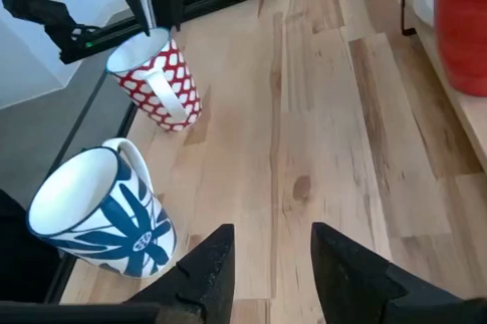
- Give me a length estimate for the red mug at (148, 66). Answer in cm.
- 12.6 cm
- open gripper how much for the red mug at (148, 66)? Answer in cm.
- 7.4 cm
